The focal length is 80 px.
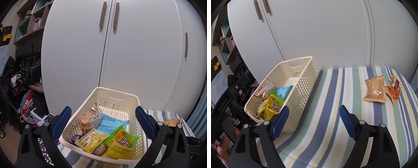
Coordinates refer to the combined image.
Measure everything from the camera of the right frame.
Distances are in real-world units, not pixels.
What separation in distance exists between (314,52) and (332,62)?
100 mm

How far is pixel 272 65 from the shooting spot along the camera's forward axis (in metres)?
0.474

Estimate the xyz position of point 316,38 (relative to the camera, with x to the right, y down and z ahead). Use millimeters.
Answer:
(11, -207, 305)

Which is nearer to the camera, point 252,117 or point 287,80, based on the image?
point 252,117

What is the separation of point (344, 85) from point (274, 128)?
287mm

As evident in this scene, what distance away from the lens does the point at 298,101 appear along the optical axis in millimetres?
226

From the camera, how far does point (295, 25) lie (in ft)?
0.890

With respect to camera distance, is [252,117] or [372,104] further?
[372,104]

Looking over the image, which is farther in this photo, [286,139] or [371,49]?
[371,49]

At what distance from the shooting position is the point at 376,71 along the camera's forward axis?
0.961ft

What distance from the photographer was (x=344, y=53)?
0.328 m

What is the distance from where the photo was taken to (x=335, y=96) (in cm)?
27.5

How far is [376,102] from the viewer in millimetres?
201

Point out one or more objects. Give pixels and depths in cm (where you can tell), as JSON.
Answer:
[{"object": "clear cracker bag", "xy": [265, 89]}, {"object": "cream perforated basket", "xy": [301, 82], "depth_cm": 23.2}, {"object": "light blue pack", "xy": [284, 90], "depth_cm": 25.1}, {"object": "striped cloth", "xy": [334, 103], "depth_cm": 25.4}]

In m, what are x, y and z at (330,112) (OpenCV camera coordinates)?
(0.048, 0.083, 0.235)

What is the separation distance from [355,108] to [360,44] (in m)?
0.265

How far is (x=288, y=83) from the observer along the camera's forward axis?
41.6 cm

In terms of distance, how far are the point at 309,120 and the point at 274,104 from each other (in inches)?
4.53
